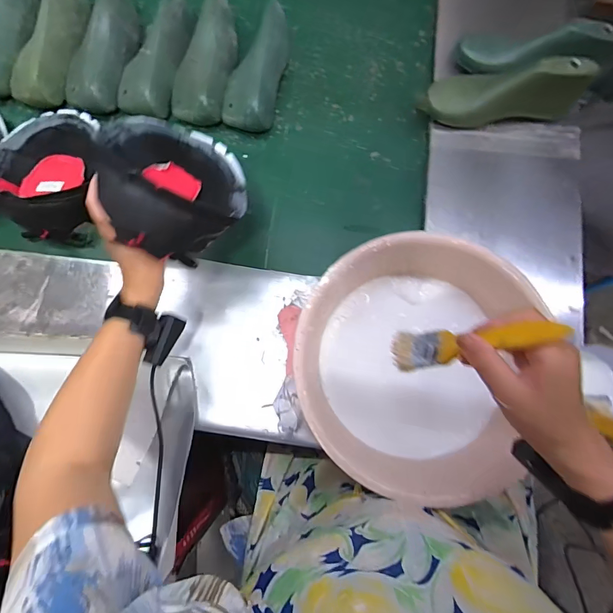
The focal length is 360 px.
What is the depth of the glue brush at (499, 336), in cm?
32.9
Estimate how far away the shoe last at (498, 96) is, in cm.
57.2
